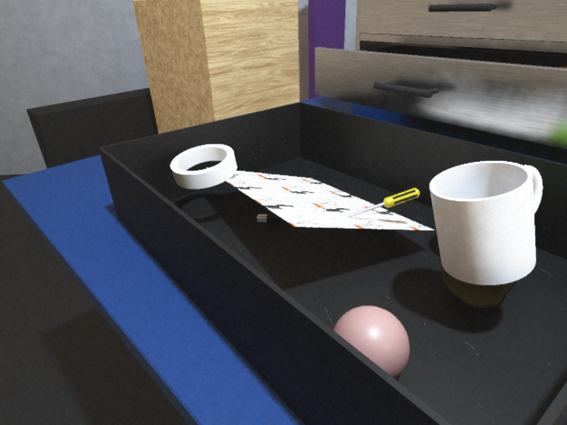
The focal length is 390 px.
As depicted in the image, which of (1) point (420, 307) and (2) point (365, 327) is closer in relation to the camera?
(2) point (365, 327)

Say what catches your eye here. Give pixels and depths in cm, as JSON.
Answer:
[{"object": "ball", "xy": [376, 336], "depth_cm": 30.9}, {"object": "screwdriver", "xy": [392, 200], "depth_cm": 46.4}]

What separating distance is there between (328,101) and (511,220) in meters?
1.064

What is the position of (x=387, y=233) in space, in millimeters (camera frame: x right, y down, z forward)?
(150, 30, 559)

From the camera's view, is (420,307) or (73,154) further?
(73,154)

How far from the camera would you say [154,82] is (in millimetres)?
1662

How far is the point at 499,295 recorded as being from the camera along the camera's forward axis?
40.7 cm

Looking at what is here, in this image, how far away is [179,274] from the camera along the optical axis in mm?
460

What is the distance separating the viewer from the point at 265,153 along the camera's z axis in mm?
780

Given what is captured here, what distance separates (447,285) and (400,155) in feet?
0.869

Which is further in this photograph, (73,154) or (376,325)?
(73,154)

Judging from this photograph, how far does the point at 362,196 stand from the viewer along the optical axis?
2.187 ft

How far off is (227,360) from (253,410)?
60mm

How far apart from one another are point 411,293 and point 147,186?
0.328m

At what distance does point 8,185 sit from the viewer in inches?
30.44

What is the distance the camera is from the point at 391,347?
1.009 ft

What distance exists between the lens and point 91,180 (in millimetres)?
781

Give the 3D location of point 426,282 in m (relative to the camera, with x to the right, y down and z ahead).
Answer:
(0.170, 0.083, 0.461)
